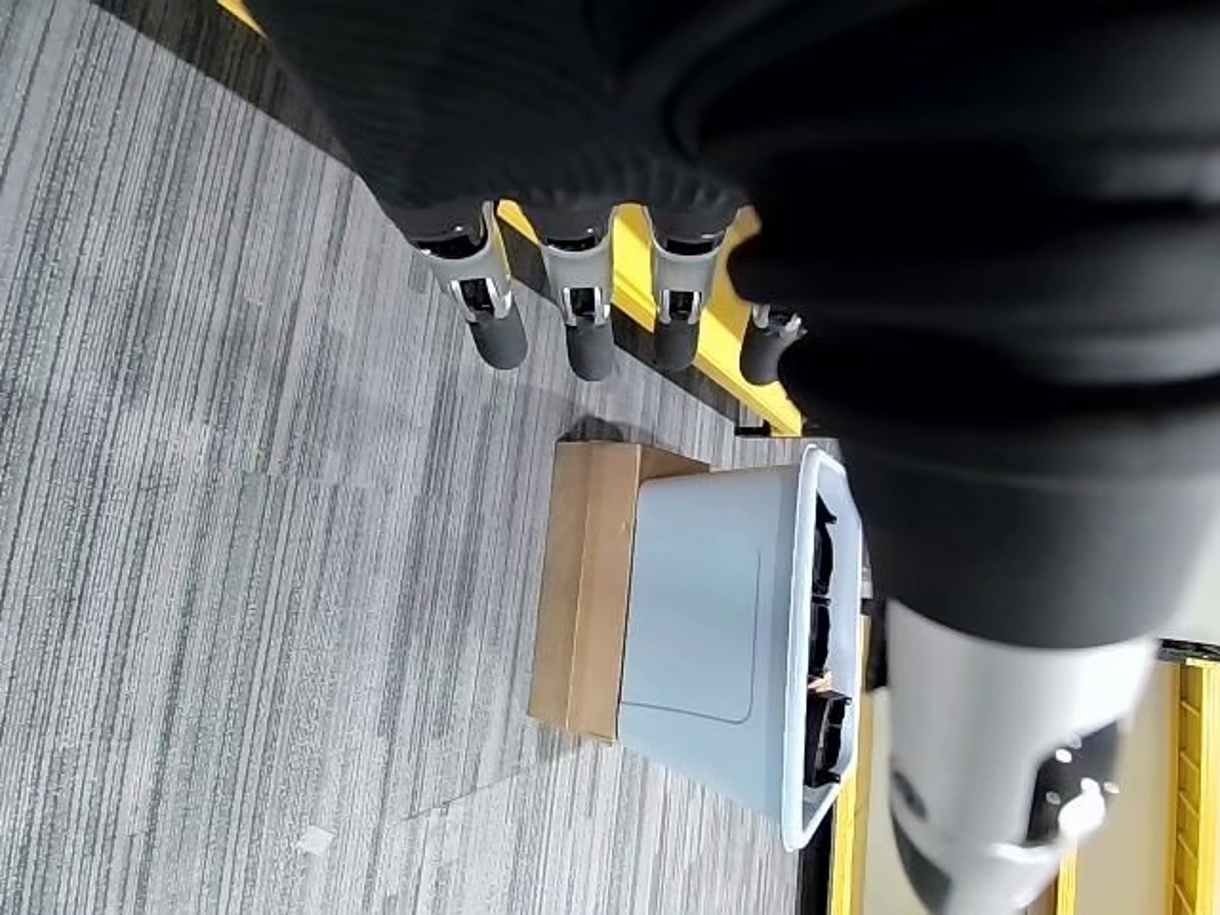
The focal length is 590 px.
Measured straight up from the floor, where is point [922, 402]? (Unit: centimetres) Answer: 65
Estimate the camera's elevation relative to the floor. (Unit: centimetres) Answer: 66
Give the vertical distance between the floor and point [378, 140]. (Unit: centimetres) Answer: 58
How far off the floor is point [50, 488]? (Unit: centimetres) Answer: 0
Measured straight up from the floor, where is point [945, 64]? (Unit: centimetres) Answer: 65
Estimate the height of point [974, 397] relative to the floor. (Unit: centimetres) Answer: 65
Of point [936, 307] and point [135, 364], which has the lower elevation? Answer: point [135, 364]
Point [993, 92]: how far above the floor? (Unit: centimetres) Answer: 65
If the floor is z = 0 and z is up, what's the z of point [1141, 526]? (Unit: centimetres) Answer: 66
